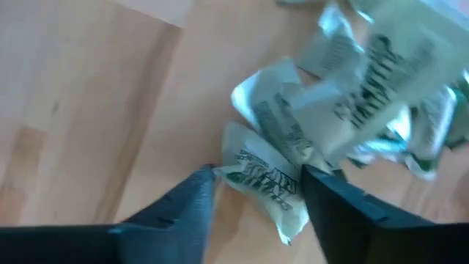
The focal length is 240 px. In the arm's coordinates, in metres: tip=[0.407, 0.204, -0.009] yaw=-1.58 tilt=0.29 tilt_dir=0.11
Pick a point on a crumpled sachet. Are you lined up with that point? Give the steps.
Crumpled sachet: pixel (265, 185)
Spot straight below the gripper: (261, 173)
Gap right in the picture ≈ 0.001 m
Gap up in the picture ≈ -0.001 m
Picture right, in the arm's axes = (cos(yaw), sin(yaw)) = (cos(-1.58), sin(-1.58)) = (-0.009, -1.000)
Picture up, in the arm's axes = (-sin(yaw), cos(yaw)) = (1.000, -0.009)
Move = gap right × picture right + gap up × picture up = 0.001 × (-0.009, -1.000) + (-0.001) × (1.000, -0.009) = (-0.001, -0.001) m
Target = tip + move = (0.407, 0.204) + (-0.001, -0.001) = (0.406, 0.203) m
Length of the move = √((-0.001)² + (-0.001)²) = 0.001 m
Lined up (within 0.02 m)? 0.001 < 0.02, so yes
